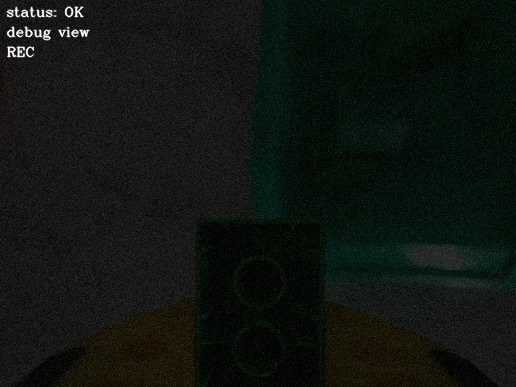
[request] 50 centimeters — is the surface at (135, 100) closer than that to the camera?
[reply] Yes
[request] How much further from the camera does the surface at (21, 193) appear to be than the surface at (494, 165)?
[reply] 7 centimeters
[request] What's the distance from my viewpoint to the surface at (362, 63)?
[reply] 17 centimeters
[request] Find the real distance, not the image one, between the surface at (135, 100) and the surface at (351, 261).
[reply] 18 centimeters
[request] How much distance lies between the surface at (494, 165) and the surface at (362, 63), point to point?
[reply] 9 centimeters
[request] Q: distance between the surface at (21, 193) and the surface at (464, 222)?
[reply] 29 centimeters
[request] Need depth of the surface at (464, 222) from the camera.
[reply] 17 centimeters
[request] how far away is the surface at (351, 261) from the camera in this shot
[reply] 15 centimeters
